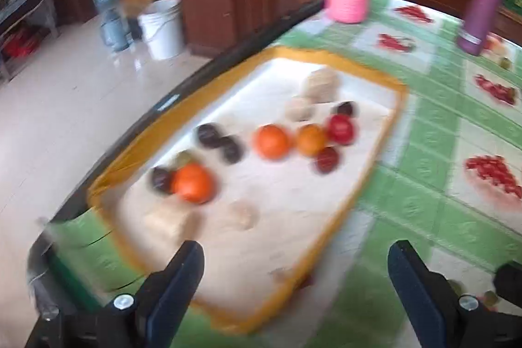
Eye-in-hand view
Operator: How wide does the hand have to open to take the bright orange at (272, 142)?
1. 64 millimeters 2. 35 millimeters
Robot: 2. 35 millimeters
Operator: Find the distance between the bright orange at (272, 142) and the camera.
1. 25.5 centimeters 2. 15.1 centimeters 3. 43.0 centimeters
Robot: 1. 25.5 centimeters
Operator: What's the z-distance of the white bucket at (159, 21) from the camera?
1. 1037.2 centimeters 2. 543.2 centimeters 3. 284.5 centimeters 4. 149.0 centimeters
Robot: 4. 149.0 centimeters
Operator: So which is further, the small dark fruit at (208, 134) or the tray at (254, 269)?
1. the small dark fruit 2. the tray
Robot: 1. the small dark fruit
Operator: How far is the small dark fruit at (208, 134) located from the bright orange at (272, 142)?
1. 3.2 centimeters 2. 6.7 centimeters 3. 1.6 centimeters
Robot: 2. 6.7 centimeters
